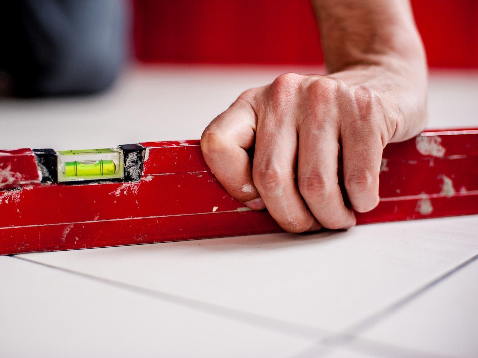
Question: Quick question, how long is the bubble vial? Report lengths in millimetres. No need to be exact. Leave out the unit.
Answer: 35

